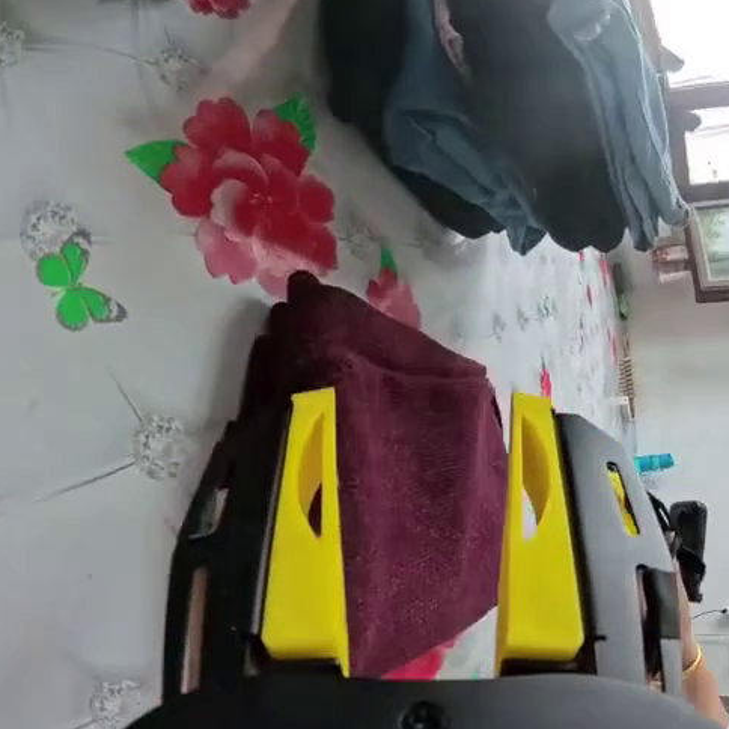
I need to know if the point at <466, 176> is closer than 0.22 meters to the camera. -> No
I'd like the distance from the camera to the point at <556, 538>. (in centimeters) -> 7.1 centimeters
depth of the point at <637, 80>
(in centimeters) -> 21.5 centimeters
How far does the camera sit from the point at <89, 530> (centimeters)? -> 15.9 centimeters
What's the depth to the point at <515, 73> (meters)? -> 0.240 meters
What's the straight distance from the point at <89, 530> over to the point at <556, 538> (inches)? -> 7.3 inches
